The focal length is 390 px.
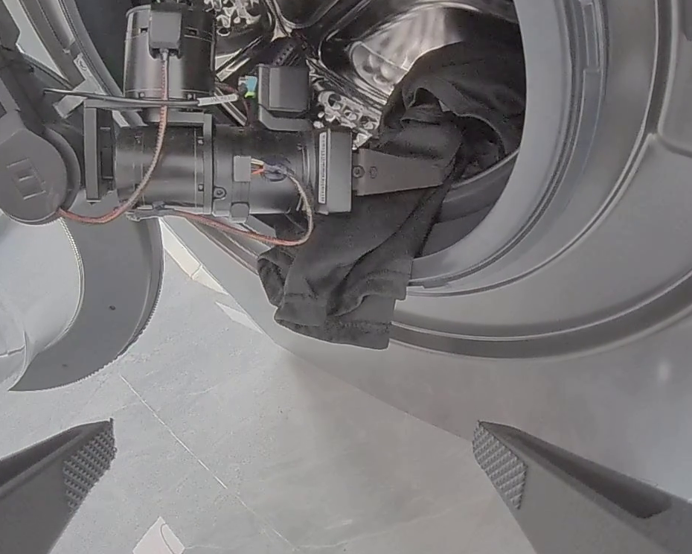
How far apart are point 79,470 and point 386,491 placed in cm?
45.3

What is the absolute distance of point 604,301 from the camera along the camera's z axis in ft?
0.559

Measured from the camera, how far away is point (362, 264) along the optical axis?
229 mm

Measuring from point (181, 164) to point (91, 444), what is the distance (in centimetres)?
14.6

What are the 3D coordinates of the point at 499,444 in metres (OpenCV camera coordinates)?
(0.040, 0.043, 0.095)

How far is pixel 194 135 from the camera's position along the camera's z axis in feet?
0.600

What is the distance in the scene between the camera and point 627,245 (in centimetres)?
13.8

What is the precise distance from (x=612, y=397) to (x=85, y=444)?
0.269 m

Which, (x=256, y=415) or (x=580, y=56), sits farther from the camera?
(x=256, y=415)

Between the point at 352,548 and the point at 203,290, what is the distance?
2.122ft

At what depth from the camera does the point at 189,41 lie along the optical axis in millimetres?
161

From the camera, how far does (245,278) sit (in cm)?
45.2

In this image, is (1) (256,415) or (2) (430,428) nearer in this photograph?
(2) (430,428)

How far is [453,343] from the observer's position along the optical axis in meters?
0.286

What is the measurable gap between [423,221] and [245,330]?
0.570 m

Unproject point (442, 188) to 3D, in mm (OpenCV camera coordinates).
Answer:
(63, -56, 246)

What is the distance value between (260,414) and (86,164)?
1.662 feet

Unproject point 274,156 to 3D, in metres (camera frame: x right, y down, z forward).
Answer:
(-0.037, -0.064, 0.196)

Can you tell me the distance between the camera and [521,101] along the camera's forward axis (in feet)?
0.713

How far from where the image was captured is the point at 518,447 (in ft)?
0.289

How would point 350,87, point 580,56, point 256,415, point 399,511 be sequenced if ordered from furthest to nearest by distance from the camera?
point 256,415
point 350,87
point 399,511
point 580,56

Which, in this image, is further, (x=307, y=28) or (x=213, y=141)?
(x=307, y=28)

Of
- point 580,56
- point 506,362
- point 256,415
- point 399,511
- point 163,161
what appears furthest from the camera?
point 256,415
